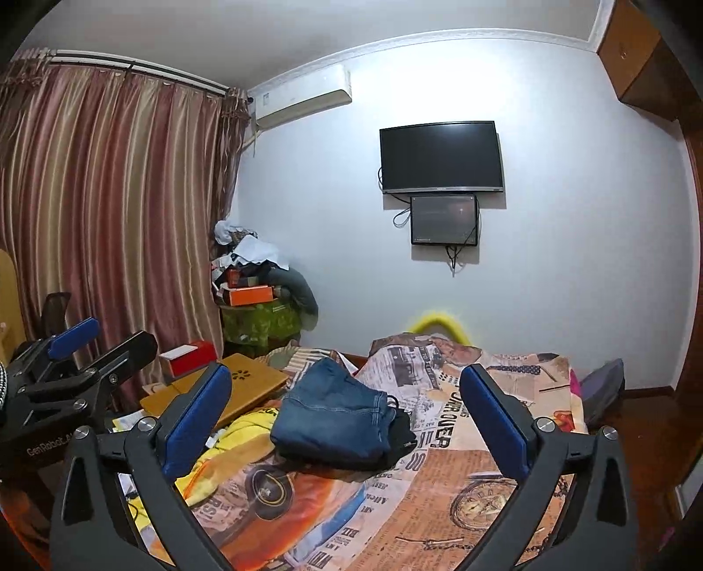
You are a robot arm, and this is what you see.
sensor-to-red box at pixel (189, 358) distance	109 centimetres.
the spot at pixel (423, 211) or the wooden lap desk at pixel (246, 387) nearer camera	The wooden lap desk at pixel (246, 387).
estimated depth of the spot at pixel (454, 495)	34 centimetres.
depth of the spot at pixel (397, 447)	49 centimetres.
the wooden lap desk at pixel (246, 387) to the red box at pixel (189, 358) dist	43 centimetres.
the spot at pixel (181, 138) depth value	151 centimetres.
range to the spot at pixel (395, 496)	37 centimetres.
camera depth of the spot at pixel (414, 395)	71 centimetres.
